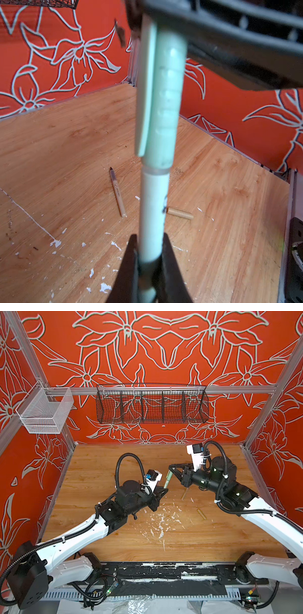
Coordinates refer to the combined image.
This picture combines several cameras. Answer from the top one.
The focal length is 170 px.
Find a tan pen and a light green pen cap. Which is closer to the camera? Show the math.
Tan pen: at (117, 194), depth ~ 37.4 cm
Light green pen cap: at (163, 105), depth ~ 5.8 cm
Compare the depths: 5.8 < 37.4
Closer: light green pen cap
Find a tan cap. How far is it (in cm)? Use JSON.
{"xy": [179, 212], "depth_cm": 37.1}
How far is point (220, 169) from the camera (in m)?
0.508
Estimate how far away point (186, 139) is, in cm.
57.4
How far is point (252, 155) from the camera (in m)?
0.650
